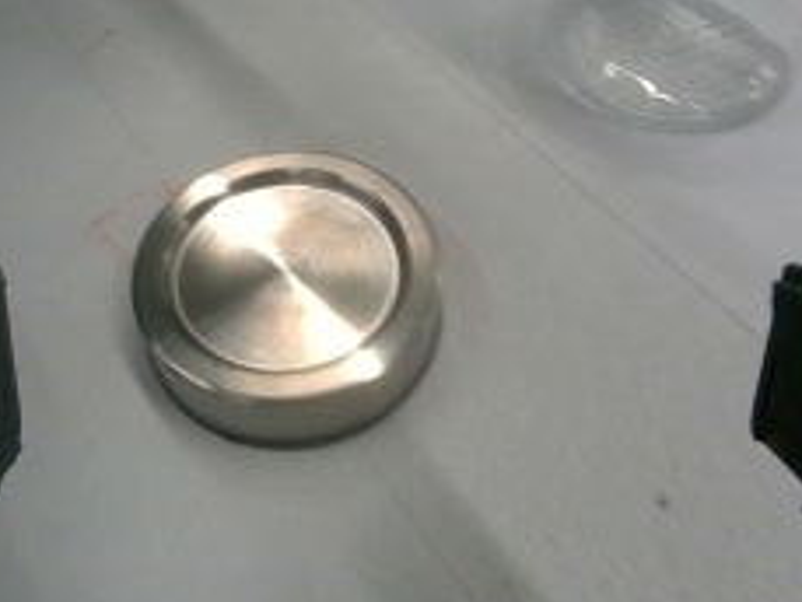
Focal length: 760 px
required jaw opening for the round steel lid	7 centimeters
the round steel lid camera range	17 centimeters
